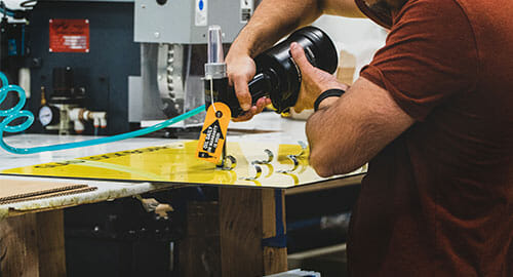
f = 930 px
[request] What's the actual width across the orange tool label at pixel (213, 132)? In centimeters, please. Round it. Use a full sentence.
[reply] In reality, the orange tool label at pixel (213, 132) is 5 centimeters wide.
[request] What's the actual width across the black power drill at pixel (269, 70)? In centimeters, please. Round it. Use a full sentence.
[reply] In reality, the black power drill at pixel (269, 70) is 13 centimeters wide.
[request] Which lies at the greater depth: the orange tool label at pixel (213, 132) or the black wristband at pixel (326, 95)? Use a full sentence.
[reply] For the orange tool label at pixel (213, 132) versus the black wristband at pixel (326, 95), the deeper object is the orange tool label.
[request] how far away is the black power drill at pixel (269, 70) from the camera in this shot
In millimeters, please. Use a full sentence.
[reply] Along the camera's viewing axis, the black power drill at pixel (269, 70) is 1992 millimeters out.
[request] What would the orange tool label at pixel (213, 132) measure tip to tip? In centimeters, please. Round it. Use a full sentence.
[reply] Based on the photo, the length of the orange tool label at pixel (213, 132) is estimated at 13 centimeters.
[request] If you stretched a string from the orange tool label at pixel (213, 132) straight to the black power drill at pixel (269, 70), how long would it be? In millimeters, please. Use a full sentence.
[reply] The black power drill at pixel (269, 70) lies at a distance from the orange tool label at pixel (213, 132) of about 180 millimeters.
